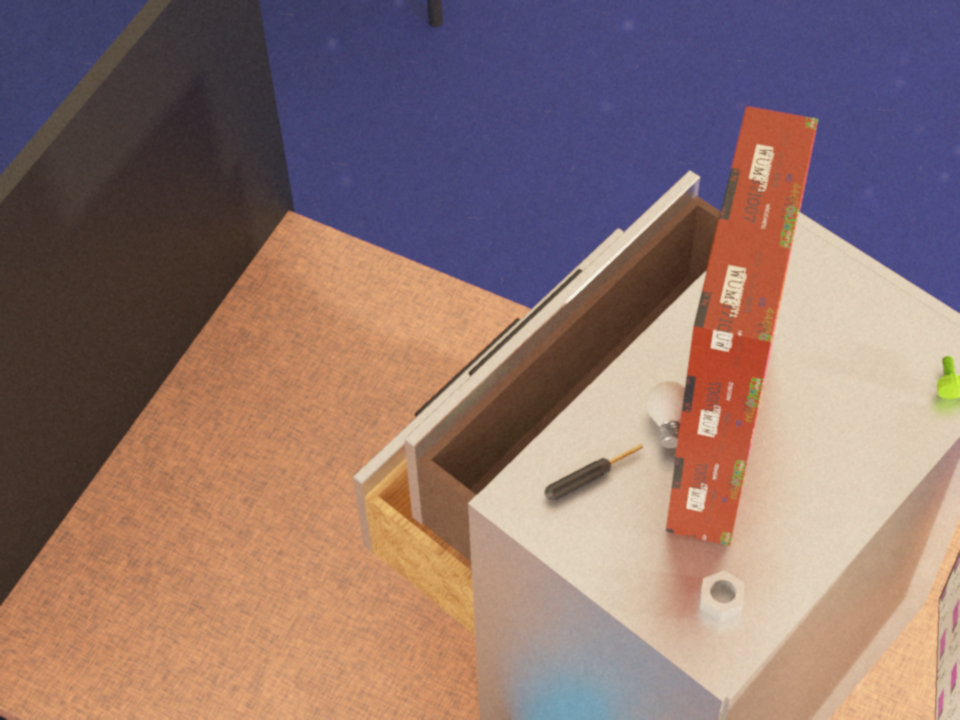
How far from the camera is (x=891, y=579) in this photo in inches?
64.93

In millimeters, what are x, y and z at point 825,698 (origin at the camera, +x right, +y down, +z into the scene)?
(336, 329, 1754)

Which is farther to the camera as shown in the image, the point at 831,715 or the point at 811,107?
the point at 811,107

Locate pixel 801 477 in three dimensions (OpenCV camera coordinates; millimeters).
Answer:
(263, 96, 1477)

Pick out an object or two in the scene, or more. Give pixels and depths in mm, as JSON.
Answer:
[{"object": "bolt", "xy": [949, 380], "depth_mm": 1500}, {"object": "screwdriver", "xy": [584, 476], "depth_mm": 1466}]

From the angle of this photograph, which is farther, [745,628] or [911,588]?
[911,588]

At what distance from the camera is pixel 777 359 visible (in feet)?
5.060

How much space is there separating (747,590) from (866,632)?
0.342 meters

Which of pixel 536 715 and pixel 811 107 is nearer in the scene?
pixel 536 715

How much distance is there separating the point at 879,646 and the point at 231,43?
0.929 metres

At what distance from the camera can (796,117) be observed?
1310mm

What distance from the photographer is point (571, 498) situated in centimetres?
147.1

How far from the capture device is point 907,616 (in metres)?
1.874

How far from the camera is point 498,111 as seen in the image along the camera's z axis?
335.4 cm

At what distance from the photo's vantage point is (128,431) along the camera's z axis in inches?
81.36

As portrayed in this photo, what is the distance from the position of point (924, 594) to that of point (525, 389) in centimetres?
54.3

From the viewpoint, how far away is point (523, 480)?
4.859 ft

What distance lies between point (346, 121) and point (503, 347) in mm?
1849
